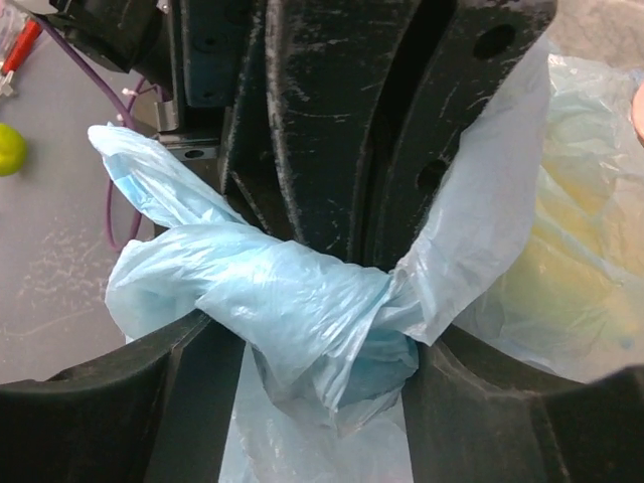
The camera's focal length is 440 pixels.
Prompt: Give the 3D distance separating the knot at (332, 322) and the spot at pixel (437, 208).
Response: 32 mm

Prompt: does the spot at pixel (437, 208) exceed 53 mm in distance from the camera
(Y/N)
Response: Y

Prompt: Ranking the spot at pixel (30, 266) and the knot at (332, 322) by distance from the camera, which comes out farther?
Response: the spot at pixel (30, 266)

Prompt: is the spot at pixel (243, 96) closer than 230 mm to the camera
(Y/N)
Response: Y

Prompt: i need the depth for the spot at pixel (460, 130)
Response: 92 mm

